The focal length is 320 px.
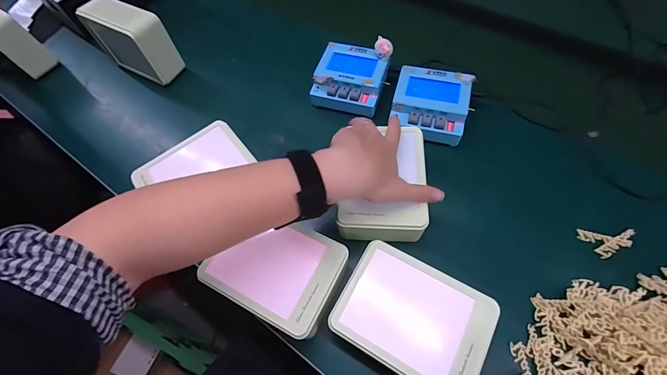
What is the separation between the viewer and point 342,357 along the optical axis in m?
0.35

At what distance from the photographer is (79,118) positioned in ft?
1.89

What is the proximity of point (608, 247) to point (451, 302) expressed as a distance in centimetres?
21.3

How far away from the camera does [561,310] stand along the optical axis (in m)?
0.34

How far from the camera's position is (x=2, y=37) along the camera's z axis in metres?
0.54

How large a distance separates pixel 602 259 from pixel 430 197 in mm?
214

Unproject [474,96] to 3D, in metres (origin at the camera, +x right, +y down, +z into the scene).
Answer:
(0.203, -0.131, 0.461)

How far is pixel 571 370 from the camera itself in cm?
31.4

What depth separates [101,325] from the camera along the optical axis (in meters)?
0.20

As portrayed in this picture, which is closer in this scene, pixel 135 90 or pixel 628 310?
pixel 628 310

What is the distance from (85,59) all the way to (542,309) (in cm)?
85.7

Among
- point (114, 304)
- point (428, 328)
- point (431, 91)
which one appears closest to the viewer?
point (114, 304)

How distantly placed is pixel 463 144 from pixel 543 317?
8.96 inches

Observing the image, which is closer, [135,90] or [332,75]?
[332,75]

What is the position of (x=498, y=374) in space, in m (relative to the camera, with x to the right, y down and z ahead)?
(0.166, 0.188, 0.321)

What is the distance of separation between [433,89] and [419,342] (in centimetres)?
32.7

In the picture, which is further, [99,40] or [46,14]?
[46,14]

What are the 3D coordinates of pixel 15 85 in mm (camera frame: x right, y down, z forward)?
(-571, -183, 575)

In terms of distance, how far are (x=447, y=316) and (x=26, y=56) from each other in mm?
791

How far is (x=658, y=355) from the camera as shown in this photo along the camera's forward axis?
0.29 m

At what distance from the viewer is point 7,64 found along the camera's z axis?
21.91 inches

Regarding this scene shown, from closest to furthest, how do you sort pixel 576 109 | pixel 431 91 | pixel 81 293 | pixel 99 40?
pixel 81 293 < pixel 431 91 < pixel 576 109 < pixel 99 40

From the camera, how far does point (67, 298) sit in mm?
187
